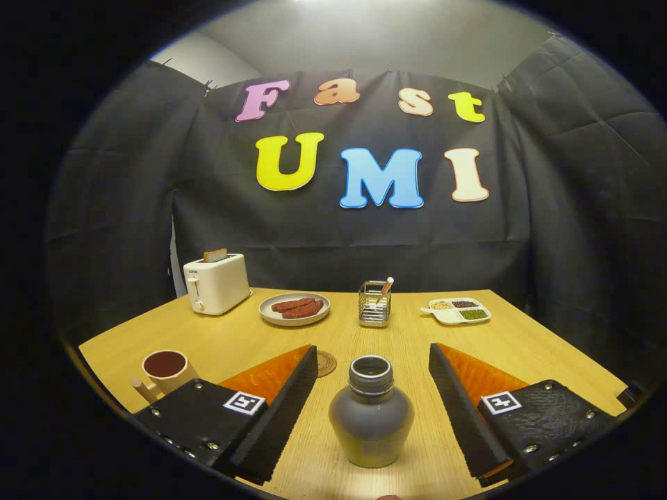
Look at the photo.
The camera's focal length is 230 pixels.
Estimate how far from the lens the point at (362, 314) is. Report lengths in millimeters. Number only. 504
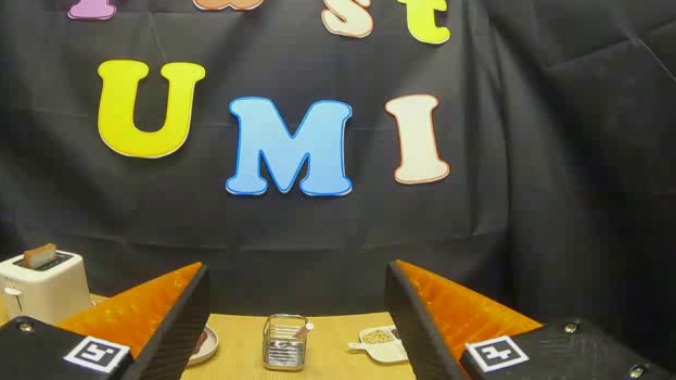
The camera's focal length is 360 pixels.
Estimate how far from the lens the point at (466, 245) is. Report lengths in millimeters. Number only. 925
